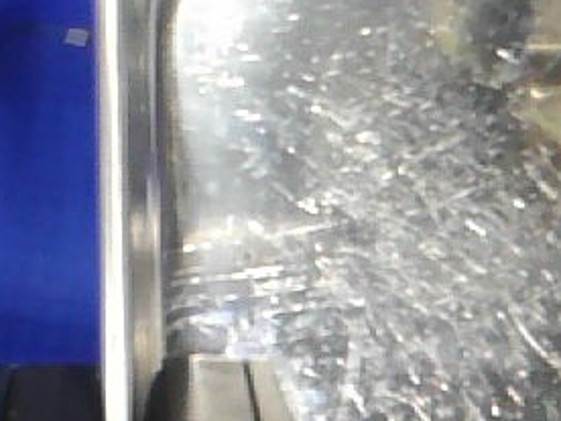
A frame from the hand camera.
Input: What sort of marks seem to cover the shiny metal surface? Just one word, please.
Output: Scratches
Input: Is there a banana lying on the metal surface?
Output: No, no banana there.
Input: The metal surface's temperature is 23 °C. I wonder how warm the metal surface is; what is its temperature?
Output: The metal surface is at 23 °C.
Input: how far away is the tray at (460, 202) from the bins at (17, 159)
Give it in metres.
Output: 0.662
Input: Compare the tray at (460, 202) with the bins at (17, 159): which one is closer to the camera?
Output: tray
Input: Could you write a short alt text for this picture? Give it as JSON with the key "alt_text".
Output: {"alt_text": "Close-up from above of a shiny, scratched metal tray with a raised rim, beside a bright blue surface"}
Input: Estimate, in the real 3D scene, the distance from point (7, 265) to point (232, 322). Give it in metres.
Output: 0.631
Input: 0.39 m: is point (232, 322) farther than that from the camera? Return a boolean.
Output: False
